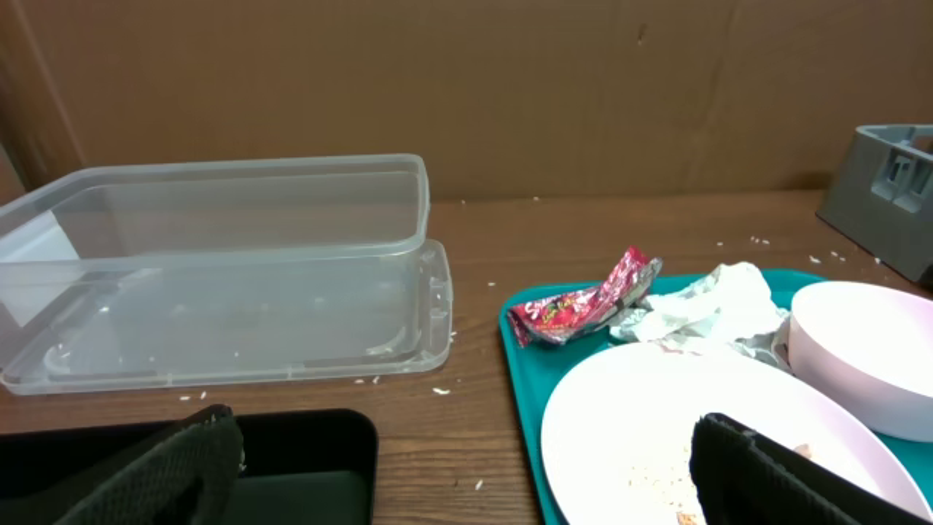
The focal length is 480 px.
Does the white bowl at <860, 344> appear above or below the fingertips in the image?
above
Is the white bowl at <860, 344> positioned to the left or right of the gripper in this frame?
right
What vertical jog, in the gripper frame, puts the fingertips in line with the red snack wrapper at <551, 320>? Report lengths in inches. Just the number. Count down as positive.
5.0
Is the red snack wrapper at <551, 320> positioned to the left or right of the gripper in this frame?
right
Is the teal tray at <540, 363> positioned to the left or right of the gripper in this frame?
right
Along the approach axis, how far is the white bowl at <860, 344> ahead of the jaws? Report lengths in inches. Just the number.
8.5
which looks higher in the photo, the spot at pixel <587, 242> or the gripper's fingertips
the spot at pixel <587, 242>
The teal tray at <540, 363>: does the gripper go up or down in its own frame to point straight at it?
down
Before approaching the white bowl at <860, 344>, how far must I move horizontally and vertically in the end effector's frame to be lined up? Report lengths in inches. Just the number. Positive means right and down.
11.5, 5.3
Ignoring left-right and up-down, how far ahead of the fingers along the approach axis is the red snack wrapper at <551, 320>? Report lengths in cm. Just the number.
23.8
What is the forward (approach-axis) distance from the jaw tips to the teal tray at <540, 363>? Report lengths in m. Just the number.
0.209
